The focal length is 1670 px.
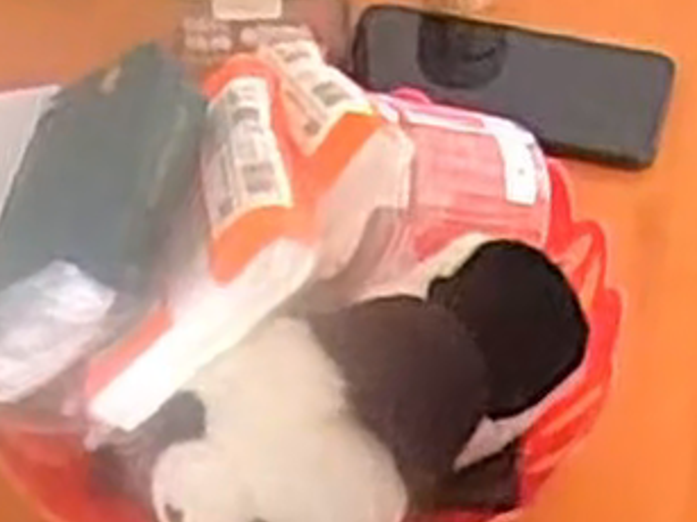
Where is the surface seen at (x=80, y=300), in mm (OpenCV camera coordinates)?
(-87, 13, 552)

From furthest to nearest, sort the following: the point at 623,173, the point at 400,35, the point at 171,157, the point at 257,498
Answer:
the point at 400,35 > the point at 623,173 > the point at 171,157 > the point at 257,498

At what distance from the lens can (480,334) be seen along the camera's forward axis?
1.925ft

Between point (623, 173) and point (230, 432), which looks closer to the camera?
point (230, 432)

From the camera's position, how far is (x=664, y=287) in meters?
0.745

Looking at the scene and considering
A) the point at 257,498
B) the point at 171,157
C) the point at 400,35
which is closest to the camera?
the point at 257,498

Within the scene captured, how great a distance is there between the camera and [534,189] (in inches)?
25.50

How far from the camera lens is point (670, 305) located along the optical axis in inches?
29.00

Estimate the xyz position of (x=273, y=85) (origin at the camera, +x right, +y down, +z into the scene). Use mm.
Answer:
(-28, -66, 630)

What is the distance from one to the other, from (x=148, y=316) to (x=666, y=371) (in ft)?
0.803

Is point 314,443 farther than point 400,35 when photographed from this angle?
No

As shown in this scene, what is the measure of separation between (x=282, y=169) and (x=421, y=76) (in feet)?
1.017

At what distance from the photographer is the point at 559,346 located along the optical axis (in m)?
0.591

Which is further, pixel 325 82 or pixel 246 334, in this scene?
pixel 325 82

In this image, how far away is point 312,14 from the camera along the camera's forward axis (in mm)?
789

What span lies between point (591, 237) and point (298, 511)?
0.594 ft

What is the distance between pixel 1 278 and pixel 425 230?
16.6 centimetres

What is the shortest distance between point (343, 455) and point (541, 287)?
100 millimetres

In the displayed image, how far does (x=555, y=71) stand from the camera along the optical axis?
0.849 meters

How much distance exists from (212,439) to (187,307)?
0.045 meters

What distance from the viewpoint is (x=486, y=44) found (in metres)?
0.854

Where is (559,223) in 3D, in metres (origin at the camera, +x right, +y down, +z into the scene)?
(0.083, -0.015, 0.654)

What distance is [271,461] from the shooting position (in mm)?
537
